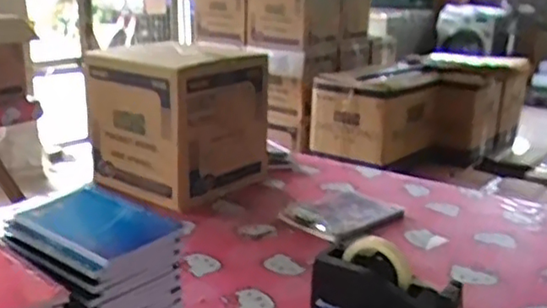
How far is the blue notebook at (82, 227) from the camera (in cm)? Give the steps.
Opposite edges: (39, 205), (168, 260)
Physical size: about 11.9 cm
Size in the image = sqrt((168 - 39)^2 + (260 - 205)^2) = 140 px
Focal length: about 630 px
Depth = focal length * physical size / size in the image = 630 * 11.9 / 140 = 53.5 cm
